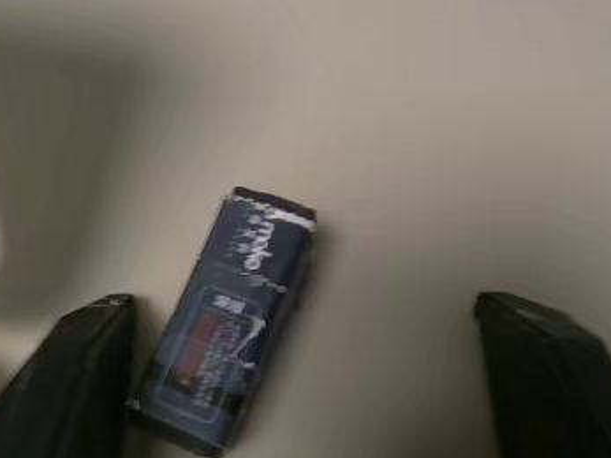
<question>How far from the camera would you say the spot at x=113, y=258 is?</question>
<answer>12.4 centimetres</answer>
<question>Tell me the distance from the viewpoint to the spot at x=381, y=67.</question>
<answer>13.8 centimetres</answer>
<question>Farther one, the spot at x=44, y=423 or the spot at x=585, y=113?</question>
<answer>the spot at x=585, y=113</answer>
<question>How far from the spot at x=168, y=87 is the spot at x=321, y=205?</question>
<answer>3.9 centimetres</answer>
<question>how far away is the spot at x=358, y=127 from the camera in this shot</question>
<answer>13.4 centimetres</answer>
<question>I'm wondering how far the spot at x=113, y=258 is from the spot at x=585, y=113.</question>
<answer>9.2 centimetres</answer>
<question>Find the real distance, not the image one, between the spot at x=381, y=67 and the spot at x=44, y=423.</question>
<answer>9.2 centimetres</answer>
